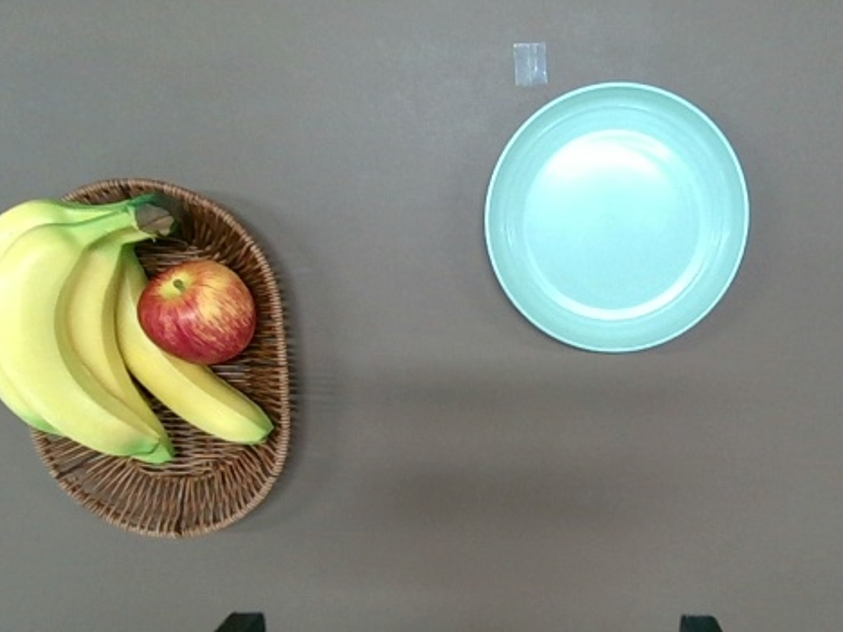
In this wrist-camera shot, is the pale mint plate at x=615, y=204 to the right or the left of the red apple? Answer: Right
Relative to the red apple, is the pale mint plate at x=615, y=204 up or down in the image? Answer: Up
